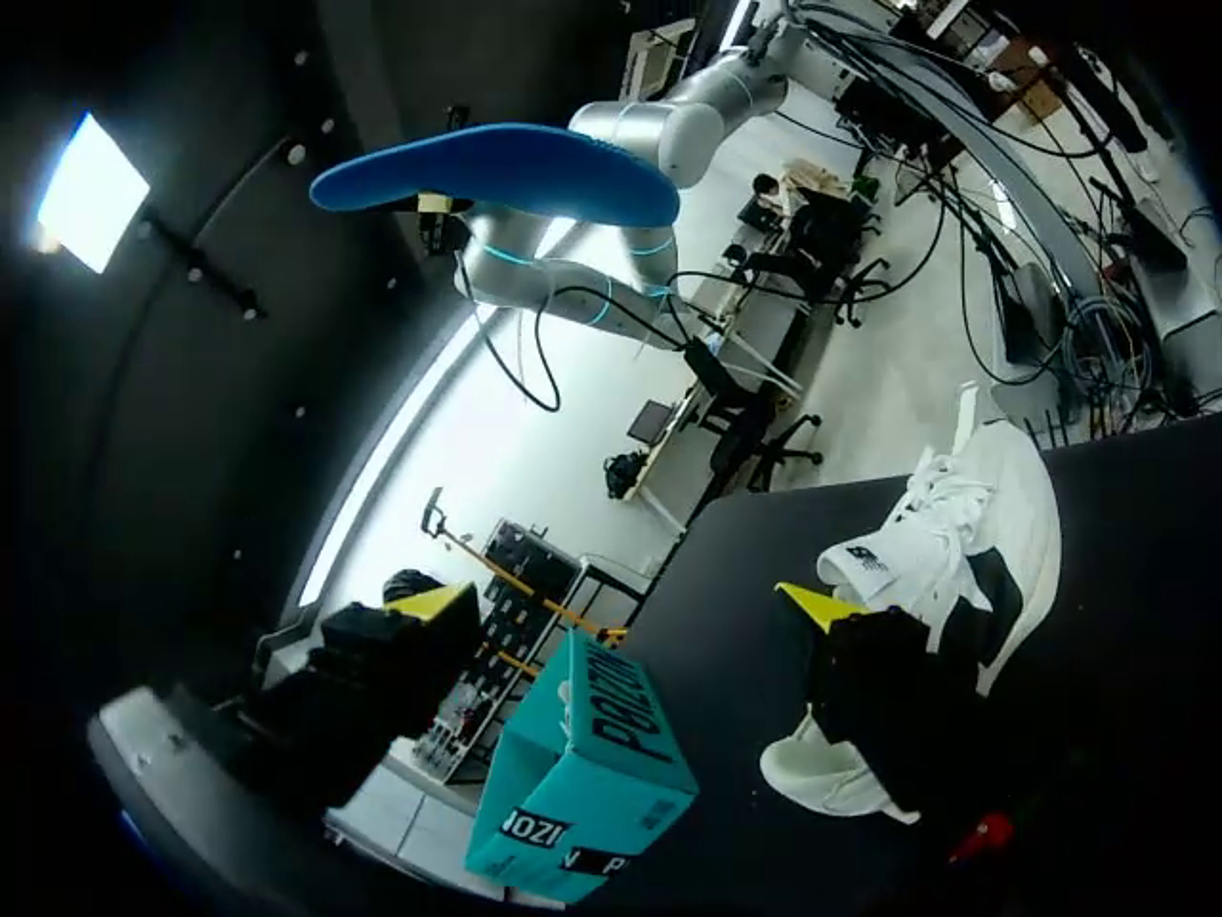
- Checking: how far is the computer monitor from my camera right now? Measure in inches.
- I'd say 126.0 inches.
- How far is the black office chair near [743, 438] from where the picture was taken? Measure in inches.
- It's 88.5 inches away.
